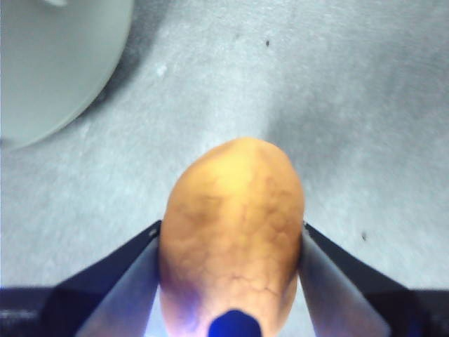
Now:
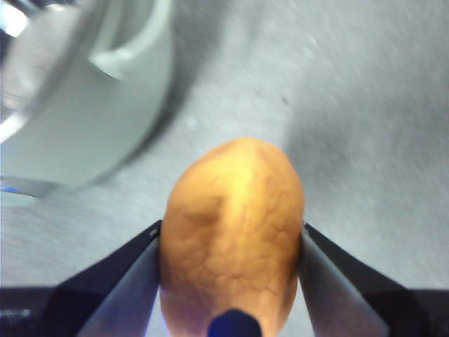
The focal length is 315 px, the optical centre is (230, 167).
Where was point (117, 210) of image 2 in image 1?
[81, 170]
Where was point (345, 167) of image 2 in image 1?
[333, 120]
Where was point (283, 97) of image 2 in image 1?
[266, 38]
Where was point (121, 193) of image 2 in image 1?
[84, 151]
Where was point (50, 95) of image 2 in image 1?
out of view
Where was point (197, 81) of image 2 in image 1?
[166, 19]
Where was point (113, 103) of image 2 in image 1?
[56, 41]
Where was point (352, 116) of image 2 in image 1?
[343, 62]
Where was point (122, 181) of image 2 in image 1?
[85, 138]
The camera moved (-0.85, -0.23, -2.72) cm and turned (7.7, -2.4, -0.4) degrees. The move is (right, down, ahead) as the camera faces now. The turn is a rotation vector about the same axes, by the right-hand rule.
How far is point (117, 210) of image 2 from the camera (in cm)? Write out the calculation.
Match in image 1: (81, 170)
Lens distortion: small
With the camera's turn undone = (81, 170) rotated by (-7.7, 2.4, 0.4) degrees = (95, 211)
Disparity in x = 95 − 117 = -22 px
Pixels from centre = 95 − 230 = -135 px
Depth = (focal length × move right − pixels from centre × move ahead) ÷ disparity = (315 × (-0.85) − (-135) × (-2.72)) ÷ (-22) = (-267.75 − 367.2) ÷ (-22) = -634.95 ÷ (-22) = 28.9 cm
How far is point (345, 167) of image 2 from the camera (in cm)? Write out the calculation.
Match in image 1: (333, 120)
Lens distortion: small
With the camera's turn undone = (333, 120) rotated by (-7.7, 2.4, 0.4) degrees = (347, 163)
Disparity in y = 163 − 167 = -4 px, too small to triangulate
Depth ≈ 26.9 cm
